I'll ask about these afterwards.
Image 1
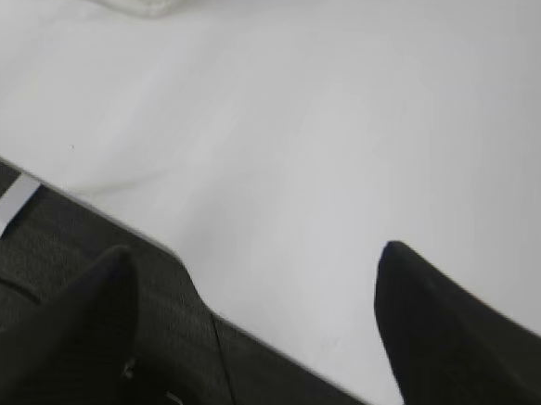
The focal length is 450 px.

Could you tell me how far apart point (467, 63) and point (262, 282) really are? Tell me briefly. As the crow flies, point (467, 63) to point (262, 282) is 10.2 inches.
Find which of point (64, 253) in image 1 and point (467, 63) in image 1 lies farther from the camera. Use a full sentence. Seen from the camera, of point (64, 253) in image 1 and point (467, 63) in image 1 the further one is point (64, 253) in image 1.
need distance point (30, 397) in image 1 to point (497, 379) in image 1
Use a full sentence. The straight-line distance between point (30, 397) in image 1 and point (497, 379) in image 1 is 2.7 inches.
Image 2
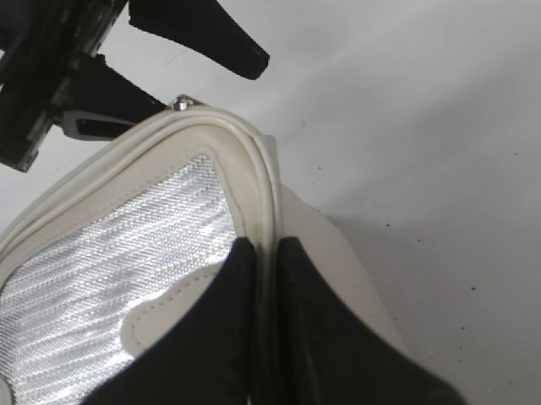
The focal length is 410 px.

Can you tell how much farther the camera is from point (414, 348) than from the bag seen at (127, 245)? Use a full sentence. Along the optical axis, point (414, 348) lies beyond the bag seen at (127, 245) by 2.5 inches.
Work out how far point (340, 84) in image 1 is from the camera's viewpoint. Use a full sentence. Point (340, 84) in image 1 lies at roughly 15.5 inches from the camera.
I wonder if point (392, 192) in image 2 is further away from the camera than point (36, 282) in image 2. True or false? True
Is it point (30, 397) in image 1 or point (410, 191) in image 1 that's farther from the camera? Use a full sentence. Between point (30, 397) in image 1 and point (410, 191) in image 1, the object deeper in the scene is point (410, 191) in image 1.
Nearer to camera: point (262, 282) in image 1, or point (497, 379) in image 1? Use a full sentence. The nearer to the camera, of point (262, 282) in image 1 and point (497, 379) in image 1, is point (497, 379) in image 1.
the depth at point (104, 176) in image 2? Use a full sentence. The z-distance from the camera to point (104, 176) in image 2 is 6.0 inches.
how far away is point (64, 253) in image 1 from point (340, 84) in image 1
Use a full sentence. Going straight from point (340, 84) in image 1 to point (64, 253) in image 1 covers 36.5 inches.
